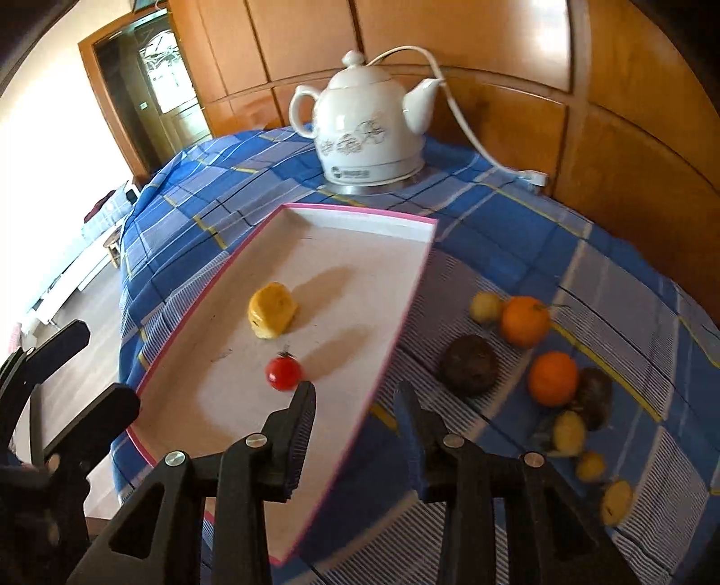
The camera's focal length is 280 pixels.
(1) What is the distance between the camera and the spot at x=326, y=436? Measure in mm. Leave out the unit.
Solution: 174
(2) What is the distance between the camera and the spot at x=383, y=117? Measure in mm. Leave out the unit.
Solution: 262
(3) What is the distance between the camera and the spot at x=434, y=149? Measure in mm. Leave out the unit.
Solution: 405
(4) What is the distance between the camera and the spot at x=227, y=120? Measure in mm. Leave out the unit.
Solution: 896
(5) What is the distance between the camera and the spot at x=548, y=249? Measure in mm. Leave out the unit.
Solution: 244
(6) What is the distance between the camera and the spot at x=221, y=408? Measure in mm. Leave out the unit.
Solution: 197
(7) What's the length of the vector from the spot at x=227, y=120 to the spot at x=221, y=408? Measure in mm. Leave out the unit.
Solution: 1243
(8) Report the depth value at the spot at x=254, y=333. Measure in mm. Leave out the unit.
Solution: 235
